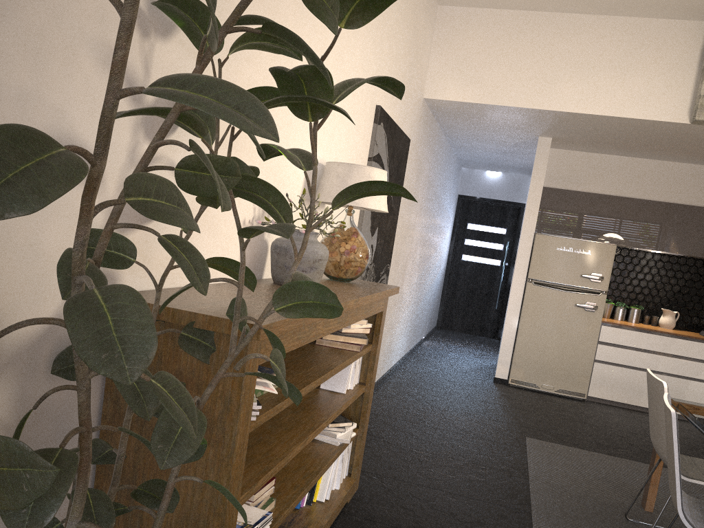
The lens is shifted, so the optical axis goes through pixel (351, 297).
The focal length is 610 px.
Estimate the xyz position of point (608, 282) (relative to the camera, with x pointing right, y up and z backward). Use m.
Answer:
(2.70, 0.15, -6.39)

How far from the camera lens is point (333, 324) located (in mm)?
2325

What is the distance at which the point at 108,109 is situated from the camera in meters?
0.62

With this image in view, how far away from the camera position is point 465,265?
10279 mm

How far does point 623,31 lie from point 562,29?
49cm

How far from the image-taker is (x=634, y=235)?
662 cm

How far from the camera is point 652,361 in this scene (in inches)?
253

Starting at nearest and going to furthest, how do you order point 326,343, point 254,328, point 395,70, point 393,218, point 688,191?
point 254,328
point 326,343
point 395,70
point 393,218
point 688,191

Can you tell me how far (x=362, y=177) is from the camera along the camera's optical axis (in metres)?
2.93

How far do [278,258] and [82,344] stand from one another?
1.85m

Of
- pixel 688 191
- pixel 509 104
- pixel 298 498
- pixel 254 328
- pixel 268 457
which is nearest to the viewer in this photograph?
pixel 254 328

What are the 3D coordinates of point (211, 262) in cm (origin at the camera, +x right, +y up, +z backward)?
(-39, 10, -169)

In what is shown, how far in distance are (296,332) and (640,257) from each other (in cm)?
612

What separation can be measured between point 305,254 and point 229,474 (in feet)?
3.46

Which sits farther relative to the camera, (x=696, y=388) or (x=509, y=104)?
(x=696, y=388)

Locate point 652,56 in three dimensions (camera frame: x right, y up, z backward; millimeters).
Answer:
(2513, 2017, -5085)

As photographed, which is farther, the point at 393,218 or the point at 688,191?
the point at 688,191

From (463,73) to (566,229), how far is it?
2.29 meters

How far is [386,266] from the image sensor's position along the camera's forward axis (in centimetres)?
514

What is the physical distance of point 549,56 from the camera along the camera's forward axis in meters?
5.29

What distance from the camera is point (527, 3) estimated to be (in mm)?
5162

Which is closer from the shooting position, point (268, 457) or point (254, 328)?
point (254, 328)

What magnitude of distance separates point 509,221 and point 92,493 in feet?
31.7
